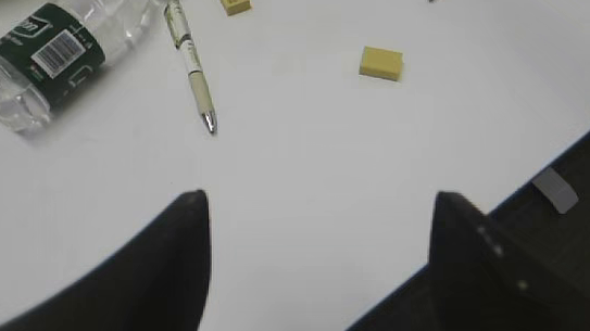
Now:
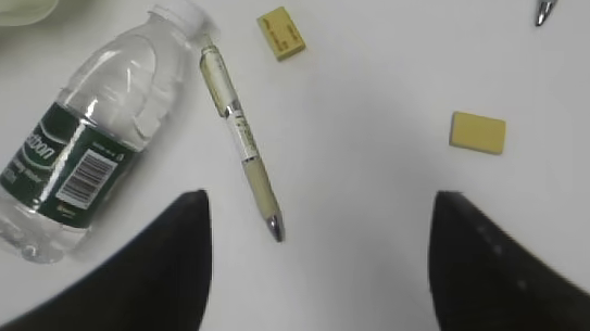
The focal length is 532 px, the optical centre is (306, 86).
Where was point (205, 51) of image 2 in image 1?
[170, 2]
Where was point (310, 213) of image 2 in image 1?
[241, 115]
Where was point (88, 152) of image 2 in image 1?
[65, 31]
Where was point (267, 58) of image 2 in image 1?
[219, 12]
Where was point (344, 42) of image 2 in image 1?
[282, 5]
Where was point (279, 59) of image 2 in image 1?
[229, 13]
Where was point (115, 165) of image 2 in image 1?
[84, 50]
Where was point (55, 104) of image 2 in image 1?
[47, 3]
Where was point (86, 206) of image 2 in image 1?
[53, 76]
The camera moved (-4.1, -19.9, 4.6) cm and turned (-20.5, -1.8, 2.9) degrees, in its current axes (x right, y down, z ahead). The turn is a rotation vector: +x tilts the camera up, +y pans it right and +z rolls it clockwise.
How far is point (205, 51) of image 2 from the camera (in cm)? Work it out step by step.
Match in image 1: (170, 2)
Lens distortion: small
Without the rotation = (170, 2) rotated by (20.5, 1.8, -2.9) degrees = (161, -205)
Disparity in y = -205 - 51 = -256 px
Pixels from centre = -205 - 86 = -291 px
Depth = (focal length · move down - pixels from centre · move ahead) / disparity = (532 · (-19.9) - (-291) · 4.6) / (-256) = (-10586.8 - (-1338.6)) / (-256) = -9248.2 / (-256) = 36.1 cm
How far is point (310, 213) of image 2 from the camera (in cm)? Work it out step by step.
Match in image 1: (241, 115)
Lens distortion: small
Without the rotation = (241, 115) rotated by (20.5, 1.8, -2.9) degrees = (252, -77)
Disparity in y = -77 - 213 = -290 px
Pixels from centre = -77 - 86 = -163 px
Depth = (focal length · move down - pixels from centre · move ahead) / disparity = (532 · (-19.9) - (-163) · 4.6) / (-290) = (-10586.8 - (-749.8)) / (-290) = -9837 / (-290) = 33.9 cm
